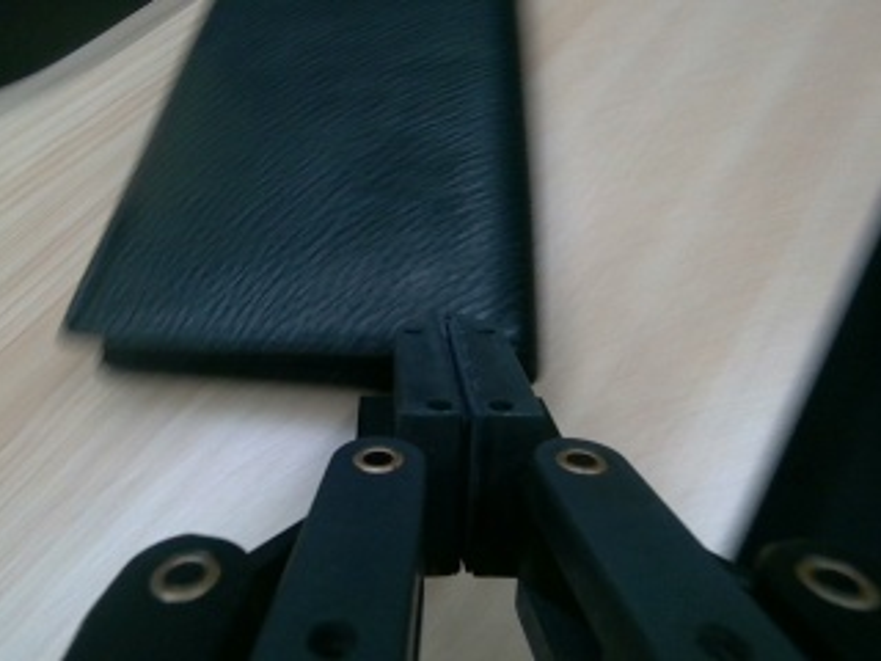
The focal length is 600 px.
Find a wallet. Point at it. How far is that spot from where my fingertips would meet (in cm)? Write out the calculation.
Where the fingertips would meet: pixel (440, 365), depth ≈ 11.2 cm
Wallet: pixel (326, 177), depth ≈ 13.8 cm
Ahead = object depth − fingertip depth = 13.8 − 11.2 = 2.6 cm
Right of the fingertips ≈ -2.4 cm
Down from the fingertips ≈ -4.2 cm
Distance = √(ahead² + right² + down²) = √(2.6² + (-2.4)² + (-4.2)²) = 5.5 cm
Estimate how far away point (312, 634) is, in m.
0.05
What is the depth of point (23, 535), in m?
0.12
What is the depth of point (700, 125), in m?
0.16
